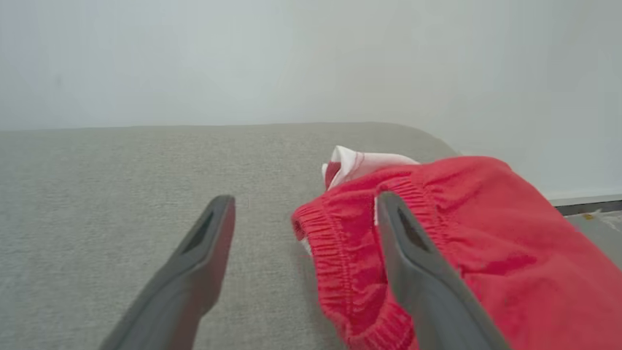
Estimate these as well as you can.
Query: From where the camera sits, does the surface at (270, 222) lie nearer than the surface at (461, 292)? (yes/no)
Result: no
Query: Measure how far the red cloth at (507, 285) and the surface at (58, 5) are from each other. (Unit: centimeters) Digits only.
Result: 57.0
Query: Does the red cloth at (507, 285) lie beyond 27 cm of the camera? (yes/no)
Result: no
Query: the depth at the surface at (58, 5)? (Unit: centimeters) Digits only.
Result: 46.0
